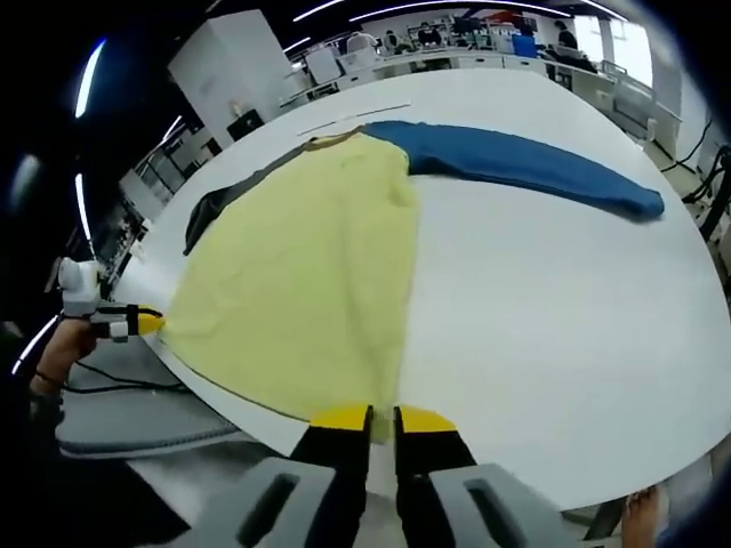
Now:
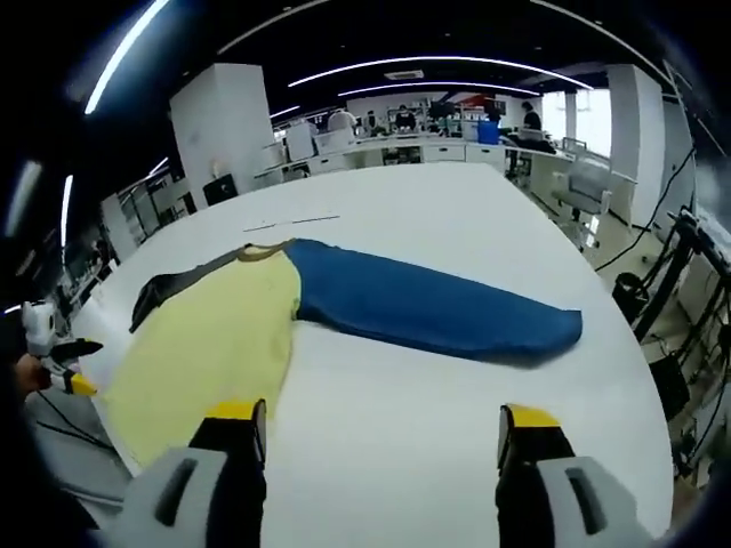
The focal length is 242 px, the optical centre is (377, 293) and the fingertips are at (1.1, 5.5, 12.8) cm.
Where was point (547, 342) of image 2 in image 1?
[644, 204]
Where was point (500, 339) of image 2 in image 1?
[608, 194]
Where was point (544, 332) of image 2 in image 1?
[639, 197]
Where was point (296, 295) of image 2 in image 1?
[400, 157]
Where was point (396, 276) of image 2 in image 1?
[498, 140]
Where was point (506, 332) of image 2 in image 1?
[611, 190]
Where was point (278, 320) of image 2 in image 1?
[390, 175]
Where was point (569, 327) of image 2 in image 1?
[655, 200]
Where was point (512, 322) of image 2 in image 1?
[611, 184]
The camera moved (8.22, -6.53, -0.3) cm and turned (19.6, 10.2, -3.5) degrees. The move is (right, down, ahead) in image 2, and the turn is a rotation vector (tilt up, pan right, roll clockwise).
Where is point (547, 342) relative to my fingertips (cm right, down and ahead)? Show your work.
Same point in image 1: (644, 204)
Lens distortion: too large to triangulate
Depth ≈ 17.4 cm
Right of the camera ≈ 15.1 cm
Down from the camera ≈ 4.4 cm
From the fingertips = (right, down, depth) - fingertips = (15.1, 4.4, 17.4) - (1.1, 5.5, 12.8) = (14.0, -1.1, 4.6) cm
Between the fingers? no
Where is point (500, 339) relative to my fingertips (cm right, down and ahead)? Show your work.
Same point in image 1: (608, 194)
Lens distortion: too large to triangulate
Depth ≈ 19.2 cm
Right of the camera ≈ 10.9 cm
Down from the camera ≈ 4.1 cm
From the fingertips = (right, down, depth) - fingertips = (10.9, 4.1, 19.2) - (1.1, 5.5, 12.8) = (9.8, -1.4, 6.4) cm
Between the fingers? no
